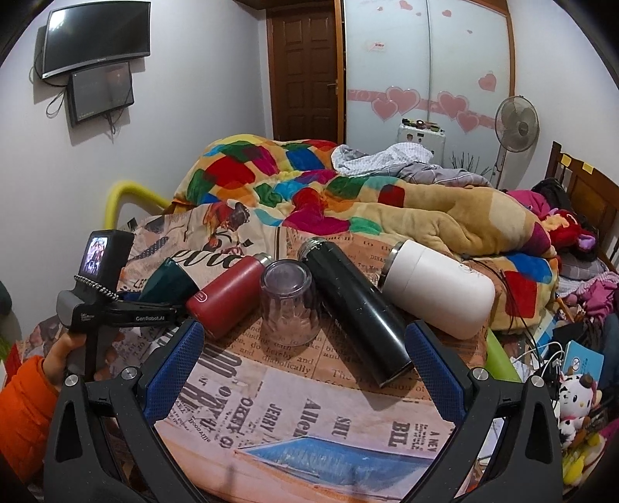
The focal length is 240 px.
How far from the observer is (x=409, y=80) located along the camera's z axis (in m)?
1.404

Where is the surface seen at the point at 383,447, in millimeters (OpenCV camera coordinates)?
(80, 186, 168)

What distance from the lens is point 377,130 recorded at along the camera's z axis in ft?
5.806

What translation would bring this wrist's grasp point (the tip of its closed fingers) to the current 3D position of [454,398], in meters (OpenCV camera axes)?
(0.054, 0.014, -0.068)

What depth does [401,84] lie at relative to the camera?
1452 mm

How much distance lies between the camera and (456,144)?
155.6 cm

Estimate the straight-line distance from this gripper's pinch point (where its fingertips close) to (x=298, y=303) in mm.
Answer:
105

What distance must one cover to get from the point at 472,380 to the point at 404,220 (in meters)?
0.579

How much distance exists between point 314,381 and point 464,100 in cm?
220.7

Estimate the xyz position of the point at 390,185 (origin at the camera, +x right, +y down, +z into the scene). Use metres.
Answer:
(0.278, -0.219, 0.690)

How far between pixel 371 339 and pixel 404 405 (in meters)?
0.090

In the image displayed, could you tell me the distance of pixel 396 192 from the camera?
0.671 meters

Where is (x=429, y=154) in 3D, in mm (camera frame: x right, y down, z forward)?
(574, -459, 899)

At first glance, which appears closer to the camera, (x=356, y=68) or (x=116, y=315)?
(x=116, y=315)

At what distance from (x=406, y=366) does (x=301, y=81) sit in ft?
9.364

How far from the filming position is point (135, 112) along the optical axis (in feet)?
3.203

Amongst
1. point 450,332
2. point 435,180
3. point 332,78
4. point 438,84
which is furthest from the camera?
point 332,78

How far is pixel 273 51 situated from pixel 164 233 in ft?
8.580

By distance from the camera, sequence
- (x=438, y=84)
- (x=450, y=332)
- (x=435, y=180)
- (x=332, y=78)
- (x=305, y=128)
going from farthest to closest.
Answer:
1. (x=305, y=128)
2. (x=332, y=78)
3. (x=438, y=84)
4. (x=435, y=180)
5. (x=450, y=332)

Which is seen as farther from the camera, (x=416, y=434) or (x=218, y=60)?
(x=218, y=60)

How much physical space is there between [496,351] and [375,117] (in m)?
1.955

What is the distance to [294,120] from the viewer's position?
249.1cm

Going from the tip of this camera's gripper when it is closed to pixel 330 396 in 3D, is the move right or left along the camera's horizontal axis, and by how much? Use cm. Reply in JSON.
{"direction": "right", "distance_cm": 2.9}

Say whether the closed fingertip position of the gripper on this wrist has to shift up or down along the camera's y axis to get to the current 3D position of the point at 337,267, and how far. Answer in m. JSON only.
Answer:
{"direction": "up", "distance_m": 0.023}

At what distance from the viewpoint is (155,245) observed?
621 millimetres

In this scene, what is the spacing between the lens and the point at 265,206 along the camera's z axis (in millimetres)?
715
